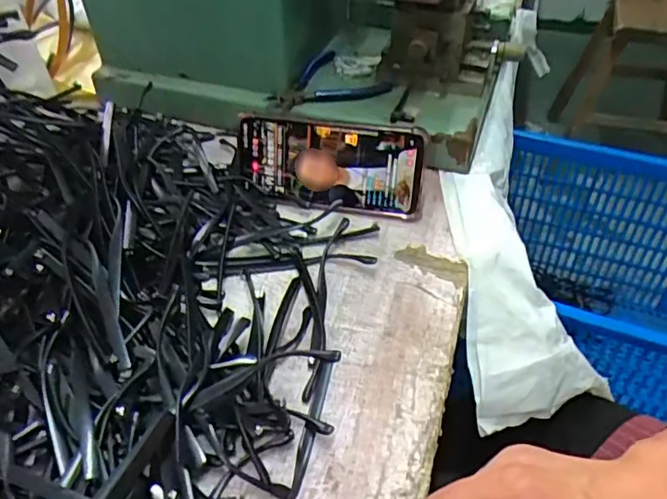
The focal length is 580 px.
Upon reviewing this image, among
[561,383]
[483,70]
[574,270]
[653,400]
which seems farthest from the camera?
[574,270]

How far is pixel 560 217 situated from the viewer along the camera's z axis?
1.32 metres

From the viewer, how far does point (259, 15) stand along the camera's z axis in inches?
20.70

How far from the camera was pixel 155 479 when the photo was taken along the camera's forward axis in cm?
32.8

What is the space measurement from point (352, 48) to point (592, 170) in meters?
0.78

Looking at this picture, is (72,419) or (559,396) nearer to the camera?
(72,419)

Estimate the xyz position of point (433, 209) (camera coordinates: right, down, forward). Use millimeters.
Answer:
(90, -36, 522)

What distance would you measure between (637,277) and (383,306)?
1114mm

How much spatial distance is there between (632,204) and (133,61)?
40.69 inches

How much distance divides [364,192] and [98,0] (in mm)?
338

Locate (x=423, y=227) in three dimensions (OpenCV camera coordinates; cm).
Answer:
(7.9, -1.9, 50.3)

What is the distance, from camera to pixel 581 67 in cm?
148.2

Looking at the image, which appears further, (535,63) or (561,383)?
(535,63)

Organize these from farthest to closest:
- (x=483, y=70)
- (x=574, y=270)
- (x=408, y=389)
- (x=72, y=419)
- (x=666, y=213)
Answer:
(x=574, y=270) > (x=666, y=213) > (x=483, y=70) > (x=408, y=389) > (x=72, y=419)

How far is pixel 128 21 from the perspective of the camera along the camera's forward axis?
1.913 feet

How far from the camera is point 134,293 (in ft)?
1.35

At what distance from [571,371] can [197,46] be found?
463 mm

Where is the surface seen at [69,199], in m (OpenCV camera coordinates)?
(-0.213, -0.041, 0.465)

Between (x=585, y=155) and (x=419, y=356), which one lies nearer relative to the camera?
(x=419, y=356)

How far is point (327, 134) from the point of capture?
489 mm

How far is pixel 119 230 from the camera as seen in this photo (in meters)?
0.43

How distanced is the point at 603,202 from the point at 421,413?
102.8cm

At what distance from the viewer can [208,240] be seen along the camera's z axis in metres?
0.48
